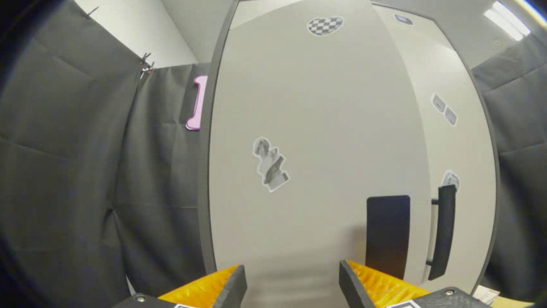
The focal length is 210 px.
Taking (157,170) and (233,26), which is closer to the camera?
(233,26)

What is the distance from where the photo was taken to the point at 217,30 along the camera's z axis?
2134mm

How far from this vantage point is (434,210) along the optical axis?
0.197 m

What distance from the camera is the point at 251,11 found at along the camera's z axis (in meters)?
0.335

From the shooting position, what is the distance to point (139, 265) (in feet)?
2.009

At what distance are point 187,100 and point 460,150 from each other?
1030 millimetres

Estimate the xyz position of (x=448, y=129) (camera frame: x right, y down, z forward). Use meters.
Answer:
(0.262, -0.046, 0.224)

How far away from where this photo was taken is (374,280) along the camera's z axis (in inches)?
3.69

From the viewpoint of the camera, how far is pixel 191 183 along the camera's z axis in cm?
76.7

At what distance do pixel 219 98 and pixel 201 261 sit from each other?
2.358ft

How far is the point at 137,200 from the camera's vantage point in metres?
0.707

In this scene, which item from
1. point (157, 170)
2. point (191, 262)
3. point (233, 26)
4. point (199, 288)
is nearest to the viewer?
point (199, 288)

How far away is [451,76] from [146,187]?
105.1cm

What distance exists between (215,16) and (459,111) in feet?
8.591

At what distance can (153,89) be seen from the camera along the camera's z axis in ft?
2.990

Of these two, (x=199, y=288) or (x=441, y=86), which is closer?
(x=199, y=288)

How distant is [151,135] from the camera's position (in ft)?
2.683

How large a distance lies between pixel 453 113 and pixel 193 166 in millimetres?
846

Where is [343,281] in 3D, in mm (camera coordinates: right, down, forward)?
(48, 104, 113)

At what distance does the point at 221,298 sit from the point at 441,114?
0.359 m

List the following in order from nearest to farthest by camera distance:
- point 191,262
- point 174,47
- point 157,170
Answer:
point 191,262 → point 157,170 → point 174,47

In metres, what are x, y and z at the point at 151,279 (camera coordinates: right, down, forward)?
(-0.546, 0.596, 0.604)
